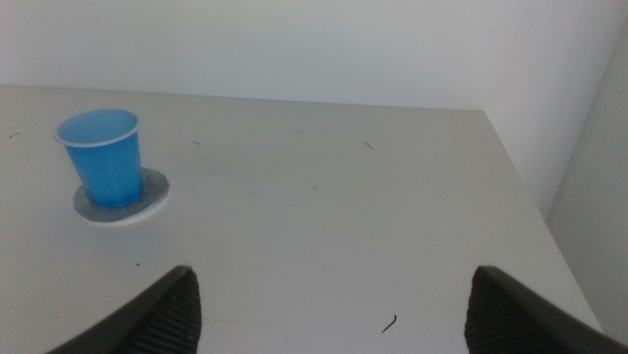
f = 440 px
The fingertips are 17.4 cm off the table.
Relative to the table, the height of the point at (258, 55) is 6.6 cm.
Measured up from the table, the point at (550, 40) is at 10.1 cm.
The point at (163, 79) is 2.3 cm above the table.
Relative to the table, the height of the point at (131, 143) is 6.8 cm.
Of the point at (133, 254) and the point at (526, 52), the point at (526, 52) is higher.
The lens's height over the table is 26.7 cm.
